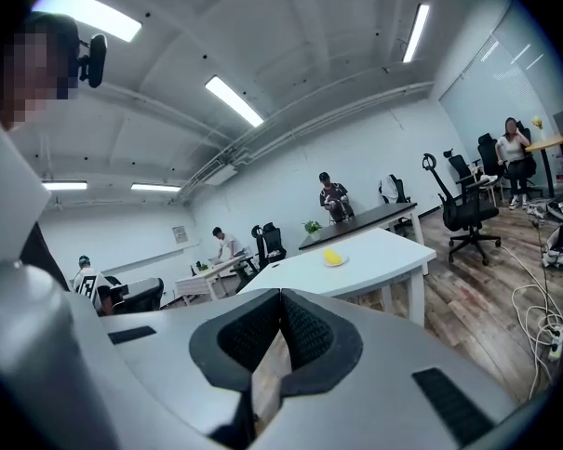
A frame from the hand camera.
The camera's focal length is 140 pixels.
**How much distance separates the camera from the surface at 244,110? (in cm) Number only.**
180.5

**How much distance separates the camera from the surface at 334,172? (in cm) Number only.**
308.6

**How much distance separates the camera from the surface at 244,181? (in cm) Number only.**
406.1

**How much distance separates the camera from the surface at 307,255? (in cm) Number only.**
103.2

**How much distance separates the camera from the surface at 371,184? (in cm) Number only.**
279.2

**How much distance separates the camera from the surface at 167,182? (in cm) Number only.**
357.2

